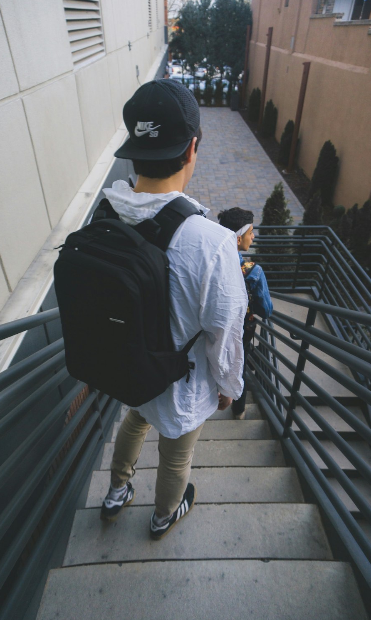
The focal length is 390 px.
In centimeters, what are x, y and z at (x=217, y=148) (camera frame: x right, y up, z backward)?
(125, 624, -1489)

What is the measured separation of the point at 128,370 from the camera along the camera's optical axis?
1.26m

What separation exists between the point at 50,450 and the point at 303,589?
1.13 metres

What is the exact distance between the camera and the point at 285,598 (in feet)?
4.80

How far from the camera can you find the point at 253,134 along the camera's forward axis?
16697 mm

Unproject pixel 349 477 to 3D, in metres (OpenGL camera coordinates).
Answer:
(1.36, -1.38, -3.20)

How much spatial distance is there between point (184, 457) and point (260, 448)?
1.10 metres

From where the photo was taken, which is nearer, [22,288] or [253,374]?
[22,288]

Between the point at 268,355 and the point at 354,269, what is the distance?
145 inches

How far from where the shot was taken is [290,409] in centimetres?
227

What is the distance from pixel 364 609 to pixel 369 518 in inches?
13.8

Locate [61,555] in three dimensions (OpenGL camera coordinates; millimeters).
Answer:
(-543, -1078, -1722)

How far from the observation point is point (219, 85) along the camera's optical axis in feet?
69.0

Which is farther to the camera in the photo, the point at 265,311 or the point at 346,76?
the point at 346,76

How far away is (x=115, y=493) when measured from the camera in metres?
1.83

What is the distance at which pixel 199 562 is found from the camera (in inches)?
62.6

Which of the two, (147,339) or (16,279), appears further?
(16,279)

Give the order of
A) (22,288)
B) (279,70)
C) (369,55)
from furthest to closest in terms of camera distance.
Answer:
(279,70) → (369,55) → (22,288)

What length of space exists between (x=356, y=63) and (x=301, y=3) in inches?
232

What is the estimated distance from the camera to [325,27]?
418 inches

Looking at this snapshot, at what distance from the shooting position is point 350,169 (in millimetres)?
9148

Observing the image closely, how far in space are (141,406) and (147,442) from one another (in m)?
1.33

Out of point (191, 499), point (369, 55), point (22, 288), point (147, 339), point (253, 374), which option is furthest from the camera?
point (369, 55)
